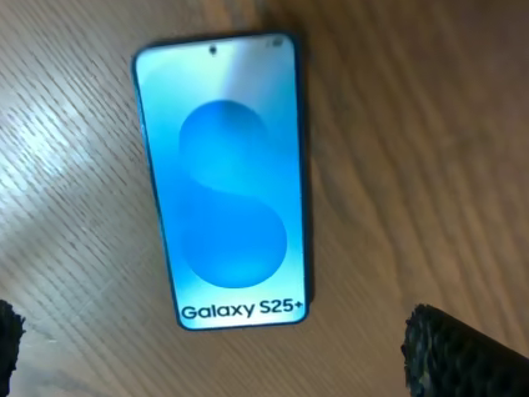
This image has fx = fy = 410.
**will need to grip the phone at 218,83, how wide is it**
7.4 cm

**What is the depth value of the phone at 218,83?**
18.4 cm

